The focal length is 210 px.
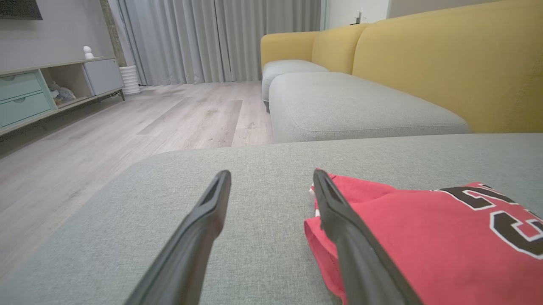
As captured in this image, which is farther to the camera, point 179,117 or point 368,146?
point 179,117

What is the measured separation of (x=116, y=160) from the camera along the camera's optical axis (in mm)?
1148

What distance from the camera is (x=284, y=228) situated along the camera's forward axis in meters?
0.21

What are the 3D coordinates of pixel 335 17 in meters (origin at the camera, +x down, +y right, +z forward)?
(-1.795, 0.802, 2.521)

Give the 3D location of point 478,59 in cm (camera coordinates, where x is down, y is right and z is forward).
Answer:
(-31.5, 64.1, 60.2)

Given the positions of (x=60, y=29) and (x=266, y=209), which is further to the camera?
(x=60, y=29)

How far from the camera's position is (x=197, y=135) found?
1.43m

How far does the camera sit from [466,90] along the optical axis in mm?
646

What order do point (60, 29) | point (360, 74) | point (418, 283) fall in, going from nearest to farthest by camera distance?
point (418, 283), point (360, 74), point (60, 29)

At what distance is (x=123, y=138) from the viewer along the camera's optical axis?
143.3 centimetres

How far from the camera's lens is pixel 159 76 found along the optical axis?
3304 mm

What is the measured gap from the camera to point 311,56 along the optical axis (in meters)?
2.56

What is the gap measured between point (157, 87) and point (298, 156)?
11.696ft

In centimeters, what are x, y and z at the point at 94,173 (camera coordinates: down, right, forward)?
(6.1, -90.5, 103.4)

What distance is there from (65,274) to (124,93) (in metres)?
3.17

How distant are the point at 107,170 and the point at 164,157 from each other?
93.6 cm

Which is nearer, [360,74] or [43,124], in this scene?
[360,74]

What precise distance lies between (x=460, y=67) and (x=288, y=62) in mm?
1748

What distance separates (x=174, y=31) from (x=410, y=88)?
338.6 cm

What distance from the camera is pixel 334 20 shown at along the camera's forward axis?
255.4 cm

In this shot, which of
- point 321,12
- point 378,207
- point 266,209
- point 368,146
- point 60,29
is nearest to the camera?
point 378,207

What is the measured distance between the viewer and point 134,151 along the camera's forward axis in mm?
1235

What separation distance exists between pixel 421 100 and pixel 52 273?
97.5cm
